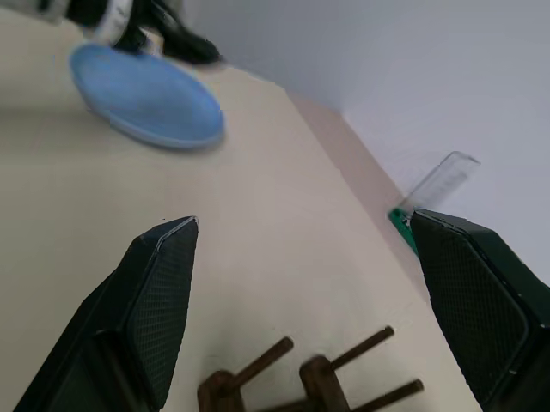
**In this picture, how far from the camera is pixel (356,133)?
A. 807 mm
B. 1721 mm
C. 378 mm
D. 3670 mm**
A. 807 mm

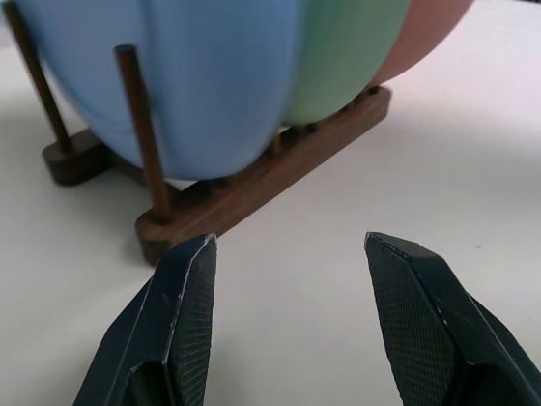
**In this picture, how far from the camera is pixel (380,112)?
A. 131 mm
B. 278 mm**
B. 278 mm

